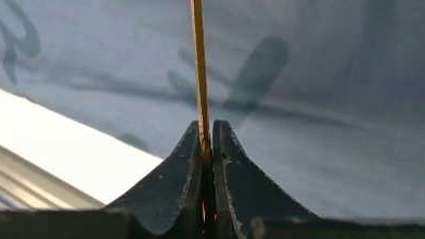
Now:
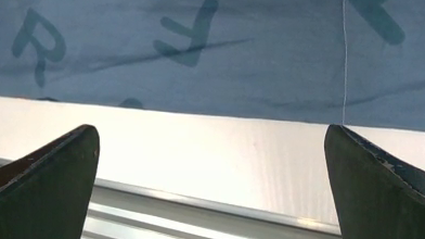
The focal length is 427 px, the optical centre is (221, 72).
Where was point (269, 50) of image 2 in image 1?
[380, 151]
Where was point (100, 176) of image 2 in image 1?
[97, 197]
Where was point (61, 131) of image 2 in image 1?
[47, 137]
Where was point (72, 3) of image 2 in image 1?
out of view
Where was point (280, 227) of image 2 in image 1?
out of view
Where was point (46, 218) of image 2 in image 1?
on the gripper
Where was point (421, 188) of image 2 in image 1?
on the gripper
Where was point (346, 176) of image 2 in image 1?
on the gripper
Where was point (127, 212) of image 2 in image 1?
out of view
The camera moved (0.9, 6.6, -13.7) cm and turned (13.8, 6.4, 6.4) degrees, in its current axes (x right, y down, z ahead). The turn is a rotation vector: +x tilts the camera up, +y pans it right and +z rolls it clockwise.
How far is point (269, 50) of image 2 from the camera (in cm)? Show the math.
Same point in image 1: (380, 151)
Lens distortion: small
Without the rotation = (380, 151) rotated by (-13.8, -6.4, -6.4) degrees = (351, 242)
Disparity in y = 242 - 50 = 192 px
Pixels from centre = 242 - 72 = 170 px
Depth = (focal length * move down - pixels from centre * move ahead) / disparity = (427 * 6.6 - 170 * (-13.7)) / 192 = (2818.2 - (-2329)) / 192 = 5147.2 / 192 = 26.8 cm
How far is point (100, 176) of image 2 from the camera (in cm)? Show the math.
Same point in image 1: (97, 197)
Lens distortion: small
Without the rotation = (97, 197) rotated by (-13.8, -6.4, -6.4) degrees = (49, 347)
Disparity in y = 347 - 176 = 171 px
Pixels from centre = 347 - 72 = 275 px
Depth = (focal length * move down - pixels from centre * move ahead) / disparity = (427 * 6.6 - 275 * (-13.7)) / 171 = (2818.2 - (-3767.5)) / 171 = 6585.7 / 171 = 38.5 cm
